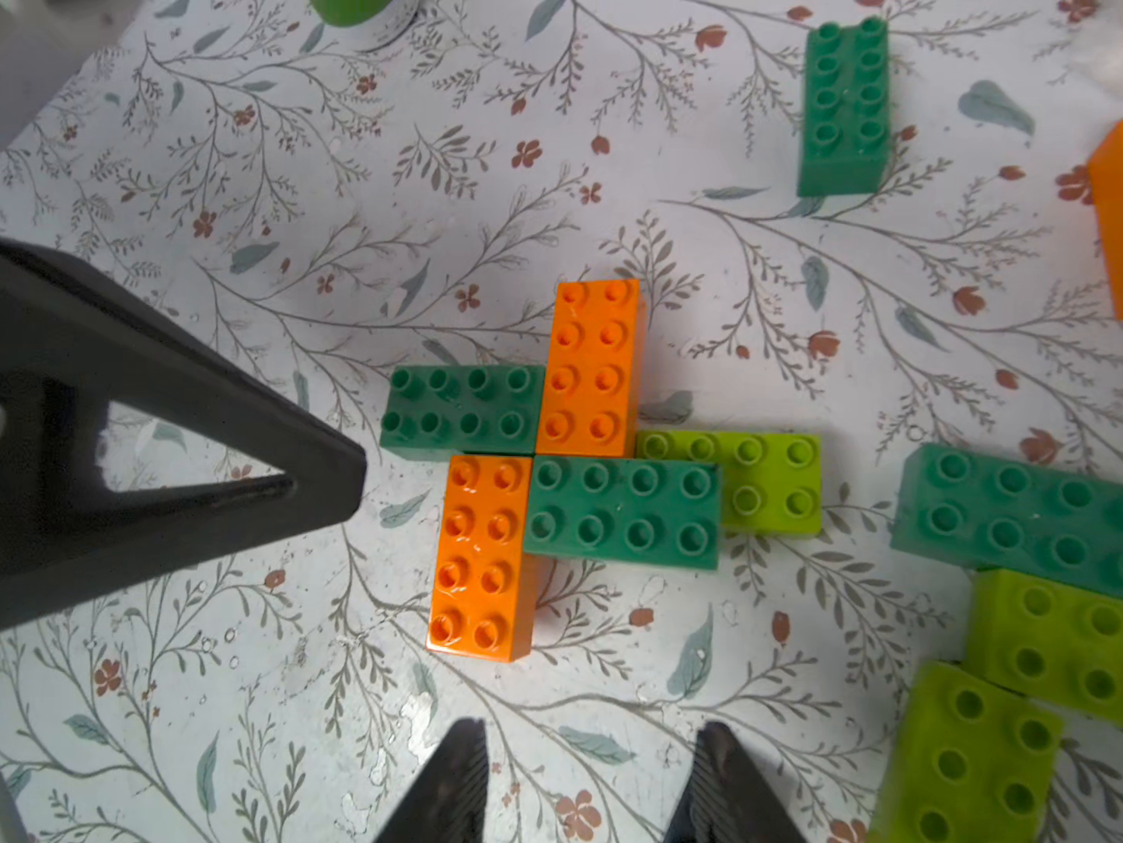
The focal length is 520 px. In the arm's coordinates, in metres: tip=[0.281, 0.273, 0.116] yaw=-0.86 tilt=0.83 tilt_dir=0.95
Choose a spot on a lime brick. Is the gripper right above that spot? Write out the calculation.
Lime brick: at (769, 464)
Where the gripper would land: (663, 706)
Gap right in the picture: about 0.043 m
Gap up in the picture: about 0.074 m
Picture right, in the arm's axes = (cos(yaw), sin(yaw)) = (cos(-0.86), sin(-0.86)) = (0.652, -0.758)
Picture up, in the arm's axes = (-sin(yaw), cos(yaw)) = (0.758, 0.652)
Move = gap right * picture right + gap up * picture up = 0.043 * (0.652, -0.758) + 0.074 * (0.758, 0.652) = (0.084, 0.016) m
Target = tip + move = (0.281, 0.273) + (0.084, 0.016) = (0.365, 0.289) m
Distance to move = sqrt(0.084^2 + 0.016^2) = 0.086 m
Lined up (within 0.02 m)? 0.086 >= 0.02, so no
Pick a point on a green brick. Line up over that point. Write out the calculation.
Green brick: at (986, 513)
Where the gripper would land: (663, 706)
Gap right in the picture: about 0.105 m
Gap up in the picture: about 0.055 m
Picture right, in the arm's axes = (cos(yaw), sin(yaw)) = (cos(-0.86), sin(-0.86)) = (0.652, -0.758)
Picture up, in the arm's axes = (-sin(yaw), cos(yaw)) = (0.758, 0.652)
Move = gap right * picture right + gap up * picture up = 0.105 * (0.652, -0.758) + 0.055 * (0.758, 0.652) = (0.110, -0.044) m
Target = tip + move = (0.281, 0.273) + (0.110, -0.044) = (0.391, 0.229) m
Distance to move = sqrt(0.110^2 + (-0.044)^2) = 0.118 m
Lined up before the move (within 0.02 m)? 0.118 >= 0.02, so no
